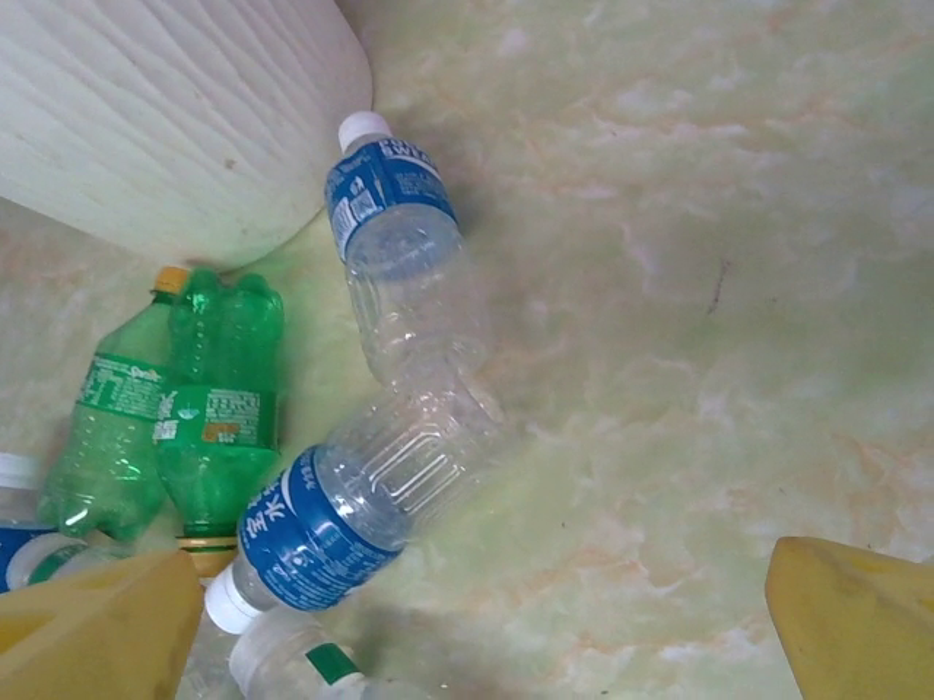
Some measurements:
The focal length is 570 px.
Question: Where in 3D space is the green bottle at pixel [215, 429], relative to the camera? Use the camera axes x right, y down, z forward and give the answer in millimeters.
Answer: (-128, 39, 284)

